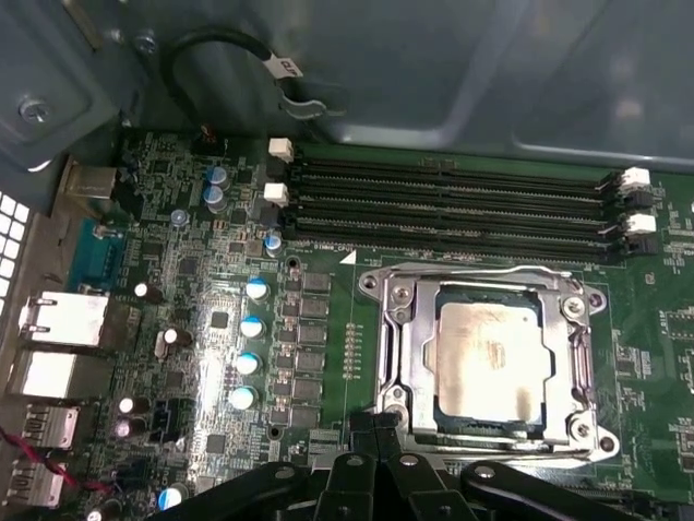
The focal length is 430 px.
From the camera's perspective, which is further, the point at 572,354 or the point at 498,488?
the point at 572,354

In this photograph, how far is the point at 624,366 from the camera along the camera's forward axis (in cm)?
17.2

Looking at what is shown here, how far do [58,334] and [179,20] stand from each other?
0.109m

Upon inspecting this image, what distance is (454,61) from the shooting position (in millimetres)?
150

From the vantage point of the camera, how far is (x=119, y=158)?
0.615 feet

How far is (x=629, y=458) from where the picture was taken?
16.3 centimetres

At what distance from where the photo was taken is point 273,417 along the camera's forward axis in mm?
162

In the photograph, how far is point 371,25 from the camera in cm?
13.8

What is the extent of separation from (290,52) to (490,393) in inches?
5.61

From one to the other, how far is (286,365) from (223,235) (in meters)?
0.060

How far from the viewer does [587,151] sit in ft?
0.625

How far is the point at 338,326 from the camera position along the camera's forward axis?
0.173 metres

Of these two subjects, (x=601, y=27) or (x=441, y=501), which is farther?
(x=601, y=27)

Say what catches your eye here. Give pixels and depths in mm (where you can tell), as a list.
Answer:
- green motherboard (194, 283): 175 mm
- thin wire lever (477, 271)
- cpu cover (407, 360): 165 mm

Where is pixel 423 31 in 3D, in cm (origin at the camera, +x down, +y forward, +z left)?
(-7.3, 13.8, -2.5)

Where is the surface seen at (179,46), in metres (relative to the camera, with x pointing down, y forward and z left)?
(-0.069, 0.139, 0.054)

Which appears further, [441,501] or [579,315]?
[579,315]

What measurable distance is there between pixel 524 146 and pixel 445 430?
12.4 cm
